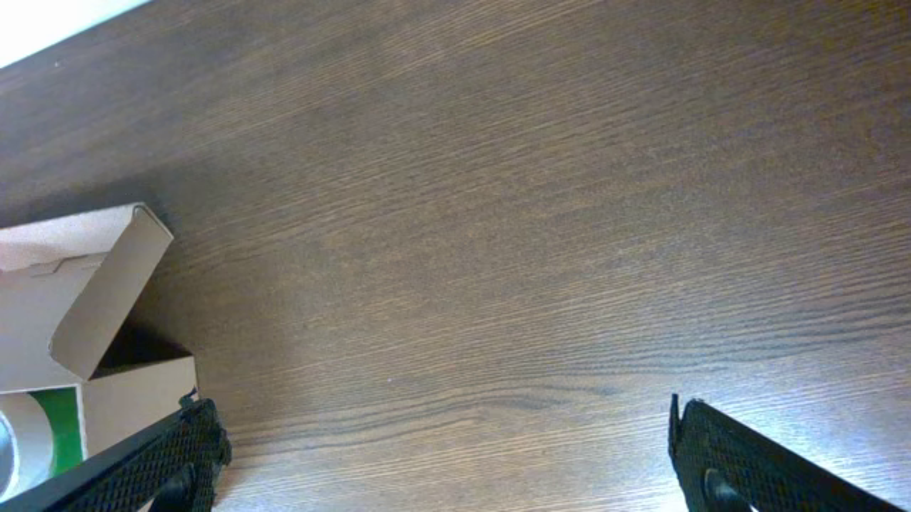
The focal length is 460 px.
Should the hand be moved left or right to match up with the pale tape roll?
Left!
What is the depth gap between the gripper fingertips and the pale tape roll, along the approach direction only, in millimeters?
182 mm.
